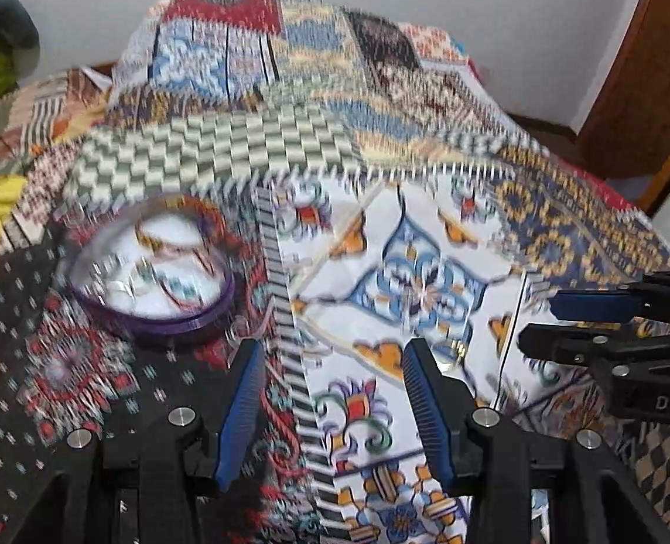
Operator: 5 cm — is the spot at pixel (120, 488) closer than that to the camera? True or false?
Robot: false
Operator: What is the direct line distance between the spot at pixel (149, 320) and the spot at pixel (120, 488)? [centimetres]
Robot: 11.5 cm
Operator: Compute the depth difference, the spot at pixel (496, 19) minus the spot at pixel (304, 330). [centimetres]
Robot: 107.6 cm
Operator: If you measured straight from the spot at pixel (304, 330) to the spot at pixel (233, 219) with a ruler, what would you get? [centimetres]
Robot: 10.0 cm
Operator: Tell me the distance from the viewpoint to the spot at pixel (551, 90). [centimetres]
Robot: 165.5 cm
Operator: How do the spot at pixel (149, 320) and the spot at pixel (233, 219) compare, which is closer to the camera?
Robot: the spot at pixel (149, 320)
